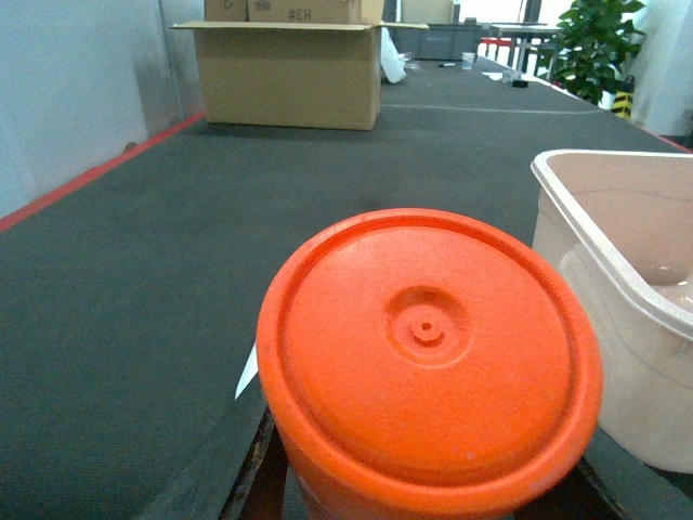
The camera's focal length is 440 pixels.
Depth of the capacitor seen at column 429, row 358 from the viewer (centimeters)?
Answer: around 6.3 cm
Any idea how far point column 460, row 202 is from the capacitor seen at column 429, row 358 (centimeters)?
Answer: around 73.4 cm
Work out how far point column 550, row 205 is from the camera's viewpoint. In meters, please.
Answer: around 0.407 m
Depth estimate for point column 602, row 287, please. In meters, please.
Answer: around 0.304 m
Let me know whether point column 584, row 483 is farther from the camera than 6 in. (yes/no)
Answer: no
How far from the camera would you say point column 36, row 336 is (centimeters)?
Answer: around 43.6 cm
